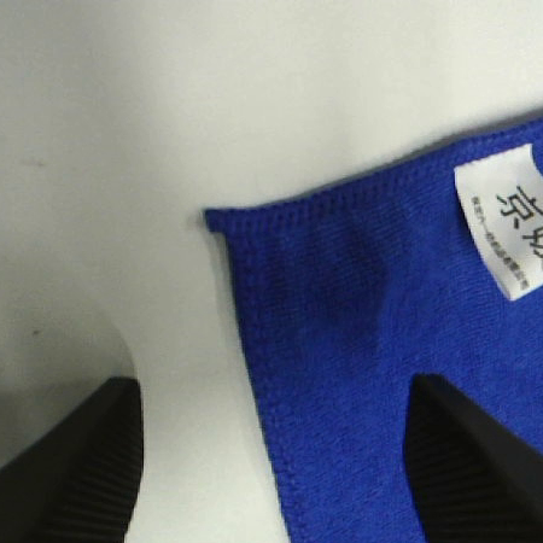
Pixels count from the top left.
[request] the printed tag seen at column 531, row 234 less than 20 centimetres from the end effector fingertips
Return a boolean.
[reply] True
